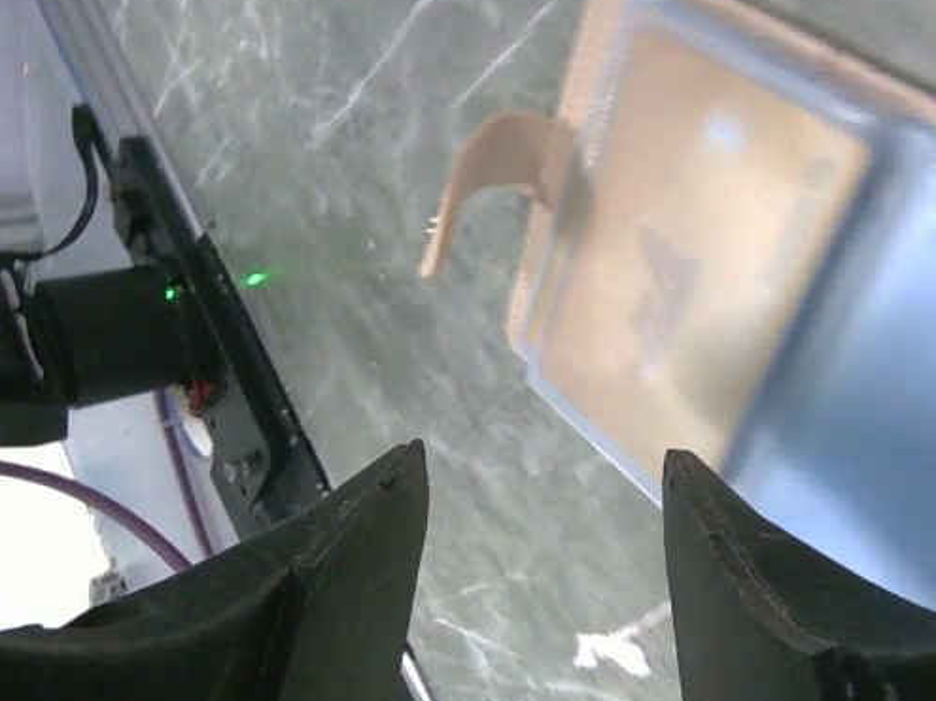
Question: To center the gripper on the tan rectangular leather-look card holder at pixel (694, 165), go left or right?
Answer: right

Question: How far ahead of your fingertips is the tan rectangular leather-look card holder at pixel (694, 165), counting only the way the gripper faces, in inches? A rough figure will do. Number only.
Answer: 2

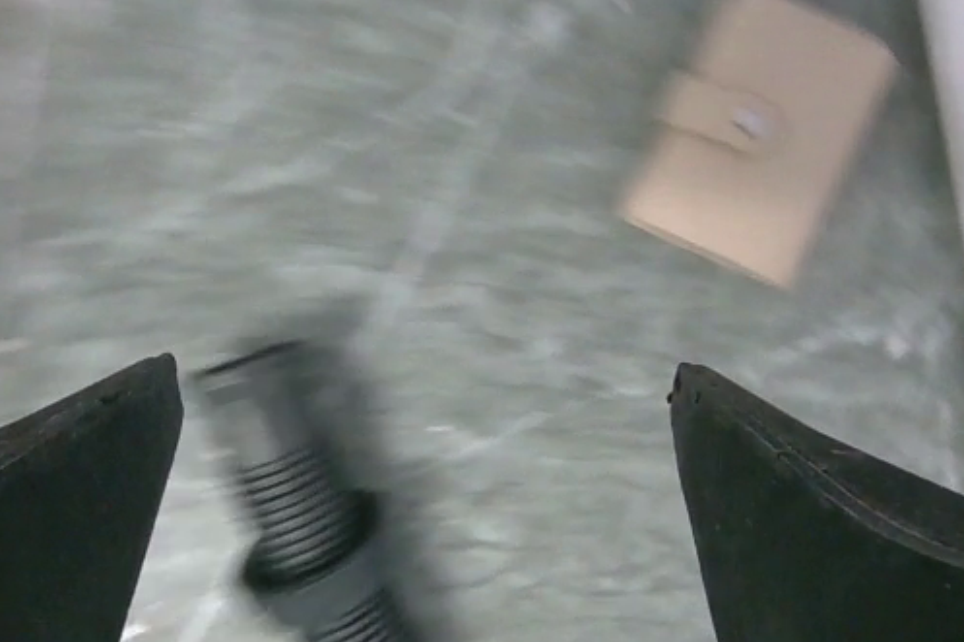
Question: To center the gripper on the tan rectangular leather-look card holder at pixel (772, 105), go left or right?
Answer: right

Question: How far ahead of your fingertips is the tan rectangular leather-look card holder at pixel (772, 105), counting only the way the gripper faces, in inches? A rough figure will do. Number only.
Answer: 8

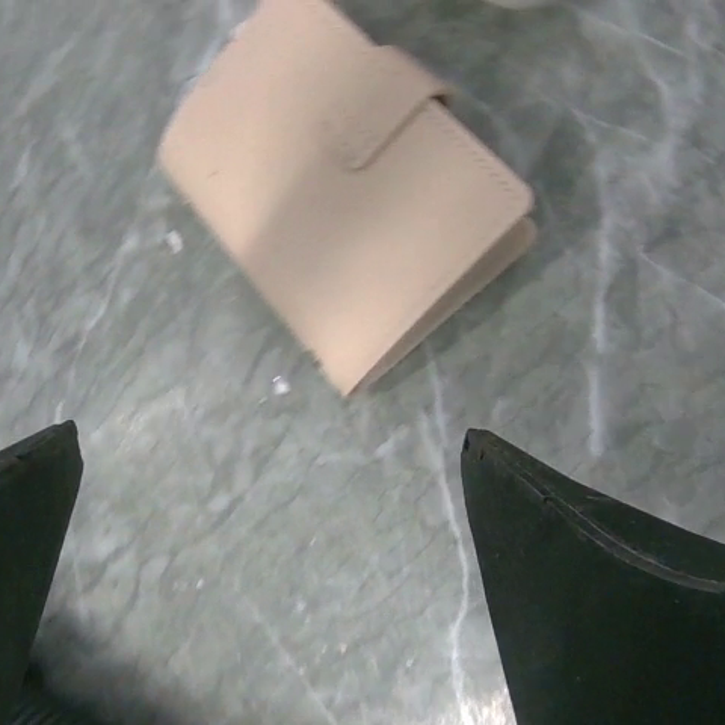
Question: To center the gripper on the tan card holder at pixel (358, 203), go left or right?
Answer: right

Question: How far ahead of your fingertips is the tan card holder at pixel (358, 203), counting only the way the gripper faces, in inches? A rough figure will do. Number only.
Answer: 3

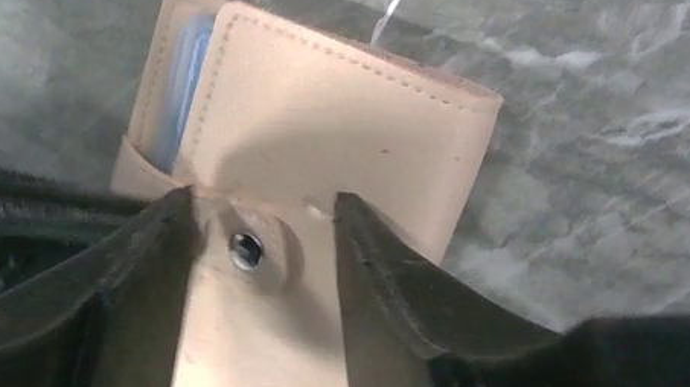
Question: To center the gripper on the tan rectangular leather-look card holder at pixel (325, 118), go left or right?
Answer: right

